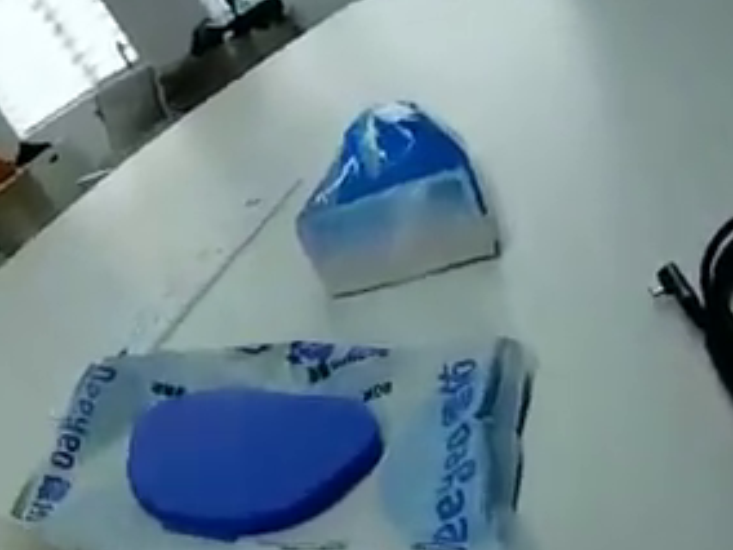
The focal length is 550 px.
Q1. I'd like the distance from the camera to the point at (391, 166). Use centimeters.
A1. The distance between the lens and the point at (391, 166) is 29.0 centimetres.

Q2. I'd like the distance from the camera to the point at (282, 515). Use centimeters.
A2. The distance between the lens and the point at (282, 515) is 17.3 centimetres.

Q3. I'd like the distance from the camera to the point at (45, 295). Use centimeters.
A3. The distance between the lens and the point at (45, 295) is 52.6 centimetres.

Q4. I'd like the distance from the camera to the point at (540, 246). Use centimeters.
A4. The distance between the lens and the point at (540, 246) is 28.0 centimetres.

